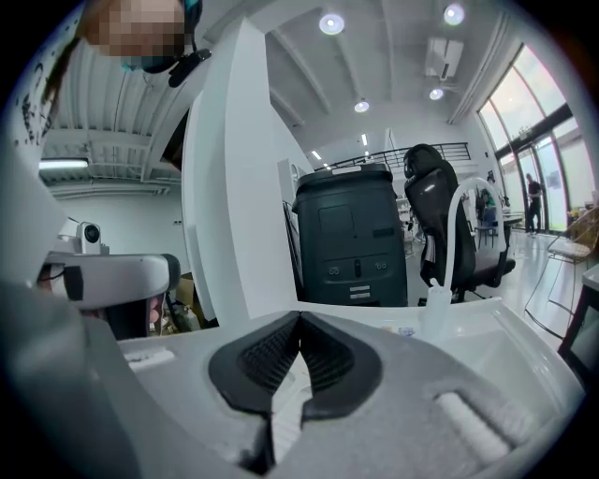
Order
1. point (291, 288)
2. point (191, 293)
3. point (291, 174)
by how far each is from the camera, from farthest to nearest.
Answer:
point (291, 174)
point (191, 293)
point (291, 288)

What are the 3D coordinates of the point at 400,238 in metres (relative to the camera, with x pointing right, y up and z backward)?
(0.493, 0.010, -0.618)

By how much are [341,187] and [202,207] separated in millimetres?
570

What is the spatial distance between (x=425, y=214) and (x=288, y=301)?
91.2 cm

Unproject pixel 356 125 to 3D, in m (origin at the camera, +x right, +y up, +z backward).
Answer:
(2.094, 4.335, -4.290)

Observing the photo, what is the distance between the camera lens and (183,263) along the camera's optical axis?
2914 millimetres

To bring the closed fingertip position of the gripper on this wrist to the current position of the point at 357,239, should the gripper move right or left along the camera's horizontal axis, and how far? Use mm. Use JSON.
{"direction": "right", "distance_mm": 270}

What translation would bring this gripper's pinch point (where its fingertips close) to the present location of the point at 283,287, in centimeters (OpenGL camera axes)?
(-5.4, -11.1, -36.2)

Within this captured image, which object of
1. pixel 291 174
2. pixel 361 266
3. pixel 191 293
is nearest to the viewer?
pixel 361 266

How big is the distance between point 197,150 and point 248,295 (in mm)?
502

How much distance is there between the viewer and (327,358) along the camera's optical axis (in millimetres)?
70

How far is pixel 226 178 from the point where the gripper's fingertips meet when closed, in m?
0.339

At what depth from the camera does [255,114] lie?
40.1cm

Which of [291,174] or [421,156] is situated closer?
[421,156]

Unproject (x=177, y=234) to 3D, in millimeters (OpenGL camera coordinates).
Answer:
(-3091, 142, -2875)

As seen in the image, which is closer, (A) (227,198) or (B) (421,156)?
(A) (227,198)

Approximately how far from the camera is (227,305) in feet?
1.226

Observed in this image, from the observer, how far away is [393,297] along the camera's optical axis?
0.616 m

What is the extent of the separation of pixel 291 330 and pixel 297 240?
1.069 meters

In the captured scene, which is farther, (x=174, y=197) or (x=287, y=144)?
(x=174, y=197)

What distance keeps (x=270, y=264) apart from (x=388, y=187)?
0.652 meters

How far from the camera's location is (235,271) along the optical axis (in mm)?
331

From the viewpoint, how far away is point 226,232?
0.326 metres

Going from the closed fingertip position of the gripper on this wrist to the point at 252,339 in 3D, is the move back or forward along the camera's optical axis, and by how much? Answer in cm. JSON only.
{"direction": "back", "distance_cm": 4.4}

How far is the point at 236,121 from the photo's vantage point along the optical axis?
0.329m

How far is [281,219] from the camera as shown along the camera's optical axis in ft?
1.615

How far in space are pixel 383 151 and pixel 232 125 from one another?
6.576 m
